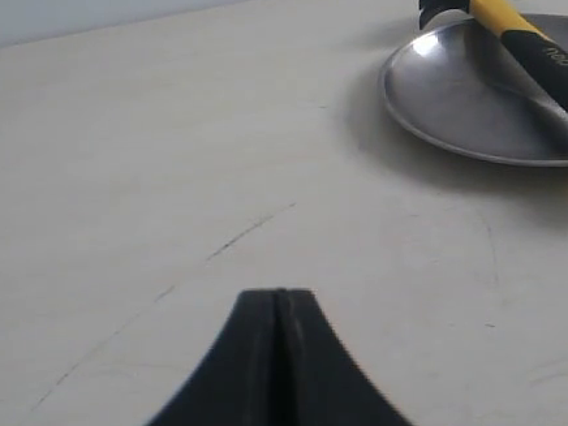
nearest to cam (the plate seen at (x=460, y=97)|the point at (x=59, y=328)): The point at (x=59, y=328).
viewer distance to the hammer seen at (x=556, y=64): 408 mm.
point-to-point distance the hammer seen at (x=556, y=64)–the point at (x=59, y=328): 338 mm.
